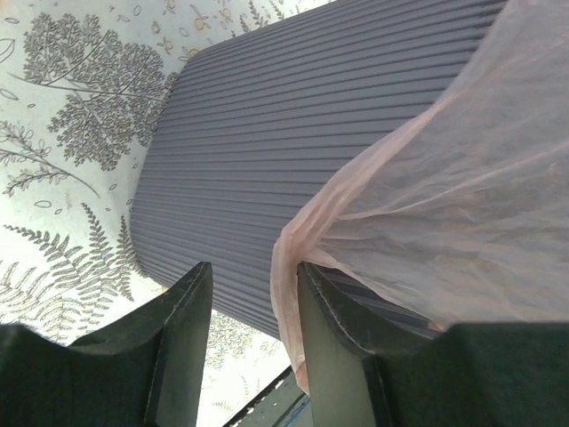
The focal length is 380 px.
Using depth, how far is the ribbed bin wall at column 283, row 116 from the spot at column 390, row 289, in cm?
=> As the crow flies, the ribbed bin wall at column 283, row 116 to the spot at column 390, row 289 is 10.2 centimeters.
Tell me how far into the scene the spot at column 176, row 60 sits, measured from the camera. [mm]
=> In this image, the depth of the spot at column 176, row 60 is roughly 270 millimeters.
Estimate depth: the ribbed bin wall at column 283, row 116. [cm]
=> The z-distance from the camera to the ribbed bin wall at column 283, row 116 is 18.7 centimeters.
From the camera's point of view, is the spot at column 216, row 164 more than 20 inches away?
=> nope
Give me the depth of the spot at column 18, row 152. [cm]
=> Relative to the camera, the spot at column 18, row 152 sits at a depth of 19.4 centimeters.
